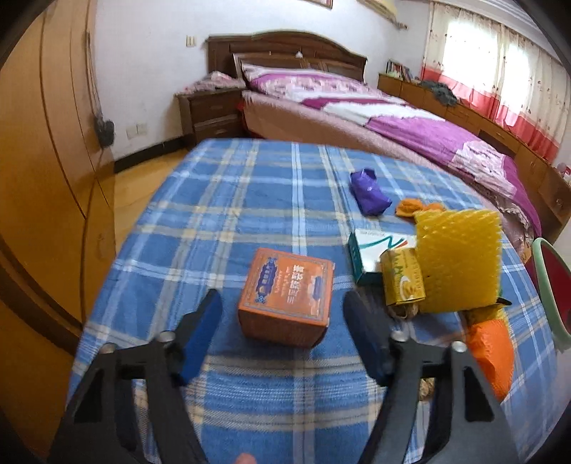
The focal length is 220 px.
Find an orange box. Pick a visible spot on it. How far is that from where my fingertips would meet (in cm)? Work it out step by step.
Where the fingertips would meet: pixel (282, 293), depth ≈ 13.1 cm
Orange box: pixel (287, 292), depth ≈ 11.2 cm
Forward = object depth - fingertip depth = 11.2 - 13.1 = -1.9 cm
Right of the fingertips ≈ 0.3 cm
Down from the fingertips ≈ -0.5 cm
Total distance = √(forward² + right² + down²) = √((-1.9)² + 0.3² + (-0.5)²) = 2.0 cm
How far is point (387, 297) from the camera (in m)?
0.144
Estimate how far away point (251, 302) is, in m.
0.108
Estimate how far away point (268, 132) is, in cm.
131.4
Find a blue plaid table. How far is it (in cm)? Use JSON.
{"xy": [228, 214], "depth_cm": 22.1}
